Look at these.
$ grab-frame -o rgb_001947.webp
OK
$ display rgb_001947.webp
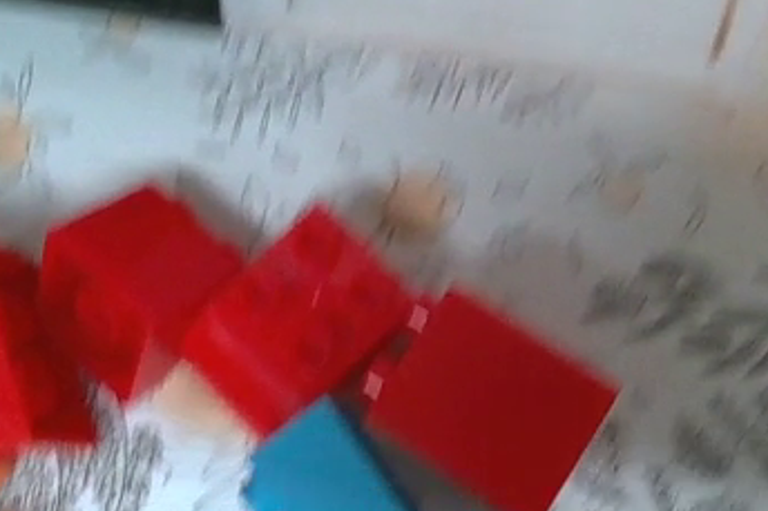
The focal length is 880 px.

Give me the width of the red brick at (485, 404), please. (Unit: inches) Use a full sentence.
The red brick at (485, 404) is approximately 1.5 inches in width.
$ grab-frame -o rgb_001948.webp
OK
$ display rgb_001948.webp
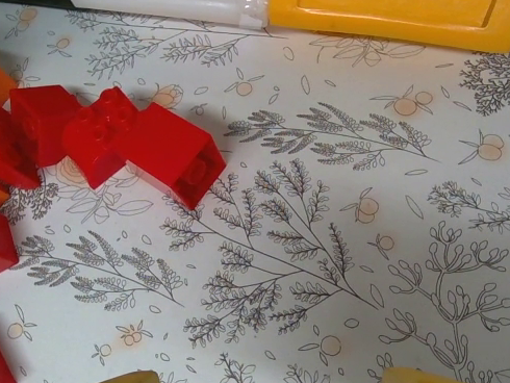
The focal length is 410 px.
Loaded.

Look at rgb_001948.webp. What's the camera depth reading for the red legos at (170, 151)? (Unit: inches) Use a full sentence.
Relative to the camera, the red legos at (170, 151) sits at a depth of 7.5 inches.
